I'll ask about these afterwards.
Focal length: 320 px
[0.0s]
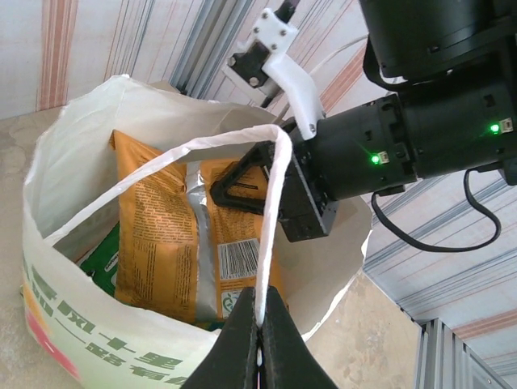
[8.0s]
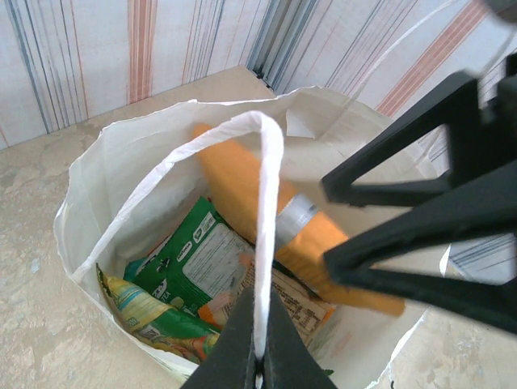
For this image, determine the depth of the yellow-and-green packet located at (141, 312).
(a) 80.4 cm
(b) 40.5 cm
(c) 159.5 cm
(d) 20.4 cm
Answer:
d
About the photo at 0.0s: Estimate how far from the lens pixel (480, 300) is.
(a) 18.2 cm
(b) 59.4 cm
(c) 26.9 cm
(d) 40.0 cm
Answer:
b
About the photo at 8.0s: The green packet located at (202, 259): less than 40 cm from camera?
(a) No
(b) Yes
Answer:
b
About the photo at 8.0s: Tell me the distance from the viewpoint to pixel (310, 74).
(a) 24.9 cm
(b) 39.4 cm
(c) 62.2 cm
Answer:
c
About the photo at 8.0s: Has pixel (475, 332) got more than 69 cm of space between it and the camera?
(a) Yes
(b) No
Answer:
b
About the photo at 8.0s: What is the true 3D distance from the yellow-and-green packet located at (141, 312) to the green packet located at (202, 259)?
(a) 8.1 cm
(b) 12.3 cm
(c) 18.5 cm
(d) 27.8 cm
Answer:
a
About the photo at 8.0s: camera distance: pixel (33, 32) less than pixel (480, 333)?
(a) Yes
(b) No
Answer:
a
